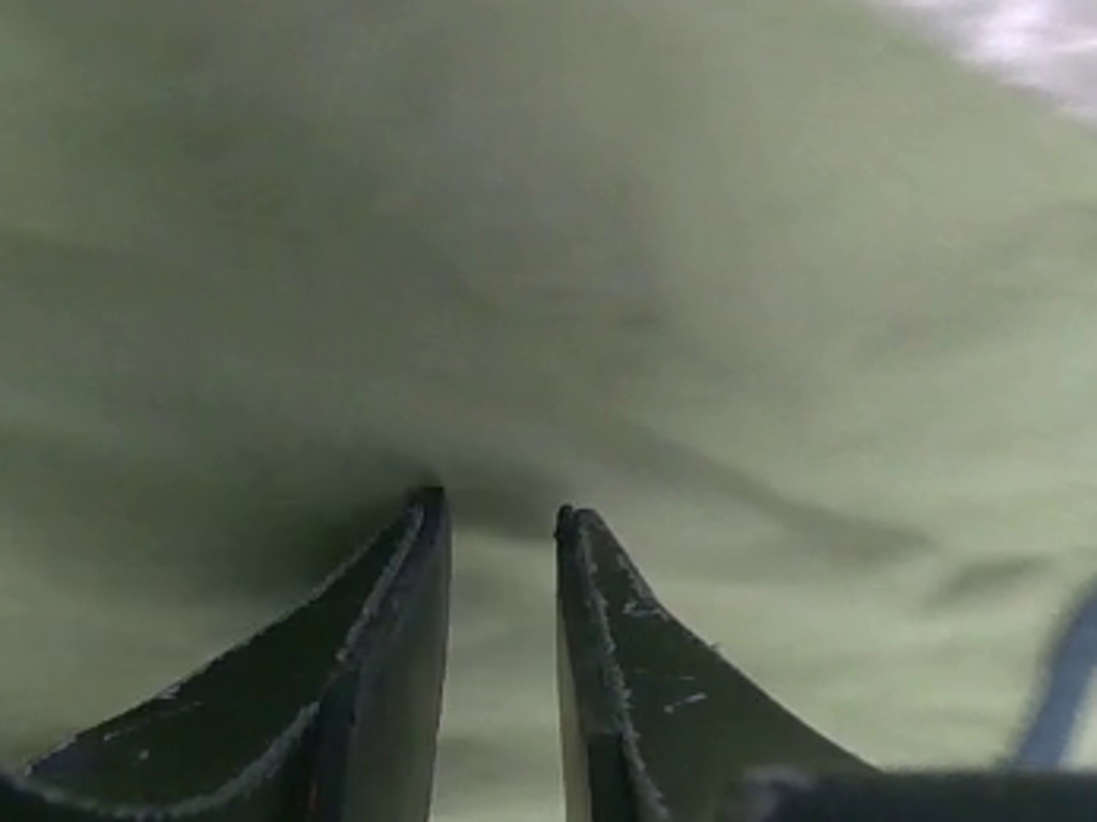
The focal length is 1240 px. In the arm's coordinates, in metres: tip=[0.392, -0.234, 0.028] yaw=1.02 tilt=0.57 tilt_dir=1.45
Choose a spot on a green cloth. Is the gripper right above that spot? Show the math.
Green cloth: pixel (178, 188)
Where the gripper would land: (438, 448)
Gap right in the image ≈ -0.025 m
Gap up in the image ≈ 0.045 m
Image right, in the arm's axes = (cos(yaw), sin(yaw)) = (cos(1.02), sin(1.02)) = (0.523, 0.852)
Image up, in the arm's axes = (-sin(yaw), cos(yaw)) = (-0.852, 0.523)
Move = gap right × image right + gap up × image up = -0.025 × (0.523, 0.852) + 0.045 × (-0.852, 0.523) = (-0.051, 0.002) m
Target = tip + move = (0.392, -0.234) + (-0.051, 0.002) = (0.341, -0.232) m
Length of the move = √((-0.051)² + 0.002²) = 0.051 m
Lined up (within 0.02 m)? 0.051 ≥ 0.02, so no
